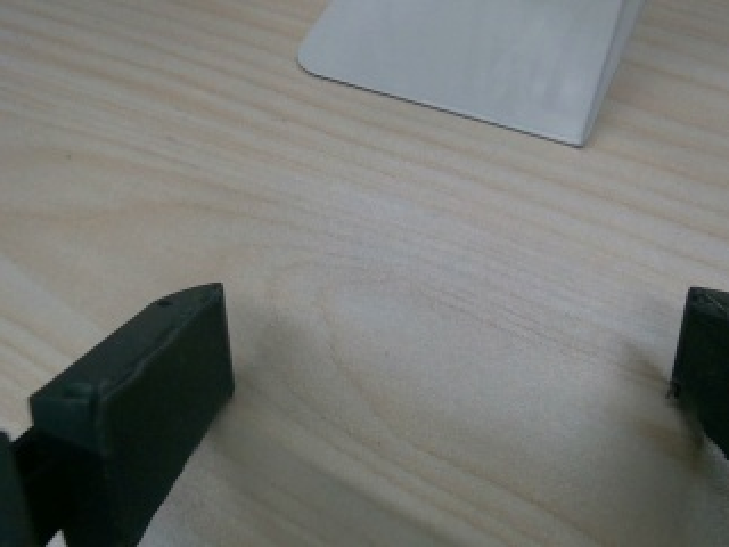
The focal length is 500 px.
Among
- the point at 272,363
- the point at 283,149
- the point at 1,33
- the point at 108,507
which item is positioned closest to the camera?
the point at 108,507

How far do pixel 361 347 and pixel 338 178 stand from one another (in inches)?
1.77

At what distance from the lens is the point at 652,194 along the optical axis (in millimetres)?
116

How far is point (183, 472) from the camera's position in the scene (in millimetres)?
95

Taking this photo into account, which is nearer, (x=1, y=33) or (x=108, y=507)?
(x=108, y=507)

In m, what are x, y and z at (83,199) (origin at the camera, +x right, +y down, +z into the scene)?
(-0.069, -0.018, 0.128)

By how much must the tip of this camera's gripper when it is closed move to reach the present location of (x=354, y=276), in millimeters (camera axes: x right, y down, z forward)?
(-21, -6, 1)

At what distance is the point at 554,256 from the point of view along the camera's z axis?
0.362 feet

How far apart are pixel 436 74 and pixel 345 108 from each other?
0.092ft

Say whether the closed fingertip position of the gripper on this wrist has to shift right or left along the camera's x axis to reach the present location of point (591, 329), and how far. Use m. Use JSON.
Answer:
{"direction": "right", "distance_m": 0.030}

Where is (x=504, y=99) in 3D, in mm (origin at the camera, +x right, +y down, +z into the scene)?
(39, -48, 133)

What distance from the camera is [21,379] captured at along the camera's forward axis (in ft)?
0.352

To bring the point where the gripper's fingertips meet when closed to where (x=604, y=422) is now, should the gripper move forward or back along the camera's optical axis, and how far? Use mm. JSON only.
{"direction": "back", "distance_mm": 19}

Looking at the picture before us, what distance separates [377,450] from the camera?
94mm

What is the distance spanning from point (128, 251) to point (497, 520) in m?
0.098

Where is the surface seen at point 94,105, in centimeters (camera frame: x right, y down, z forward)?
(-7.5, -4.7, 14.4)

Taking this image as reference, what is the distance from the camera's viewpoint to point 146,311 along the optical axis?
75mm

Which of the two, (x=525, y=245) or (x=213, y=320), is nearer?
(x=213, y=320)

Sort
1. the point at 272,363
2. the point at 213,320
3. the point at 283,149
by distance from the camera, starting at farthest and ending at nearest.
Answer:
the point at 283,149
the point at 272,363
the point at 213,320

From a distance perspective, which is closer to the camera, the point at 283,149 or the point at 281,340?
the point at 281,340

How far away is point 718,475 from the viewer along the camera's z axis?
0.282 ft

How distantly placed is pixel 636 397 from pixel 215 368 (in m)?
0.079

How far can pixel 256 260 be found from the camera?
11.6cm

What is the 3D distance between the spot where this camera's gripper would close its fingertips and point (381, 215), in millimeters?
26

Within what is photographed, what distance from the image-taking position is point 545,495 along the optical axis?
0.287 feet

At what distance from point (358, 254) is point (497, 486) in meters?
0.057

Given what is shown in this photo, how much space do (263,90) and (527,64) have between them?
0.076m
